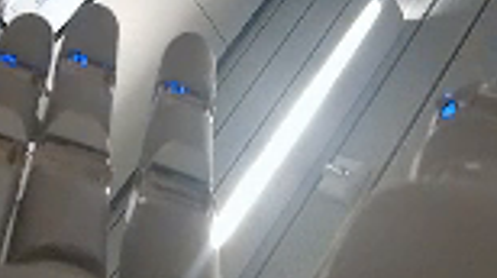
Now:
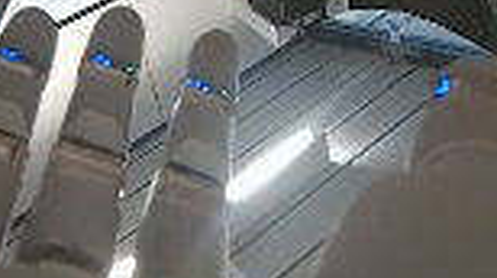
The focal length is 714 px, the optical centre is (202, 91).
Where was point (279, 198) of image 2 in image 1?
[367, 75]
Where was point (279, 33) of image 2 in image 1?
out of view
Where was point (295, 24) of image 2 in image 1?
out of view
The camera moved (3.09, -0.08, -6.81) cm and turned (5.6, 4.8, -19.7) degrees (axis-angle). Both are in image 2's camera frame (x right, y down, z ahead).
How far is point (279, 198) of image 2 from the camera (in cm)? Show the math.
Same point in image 1: (367, 75)
Lens distortion: small, but non-square pixels can throw off triangulation
Depth ~ 249.7 cm
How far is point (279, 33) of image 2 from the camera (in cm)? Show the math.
Same point in image 1: out of view, so can't triangulate
Depth ~ 306.8 cm
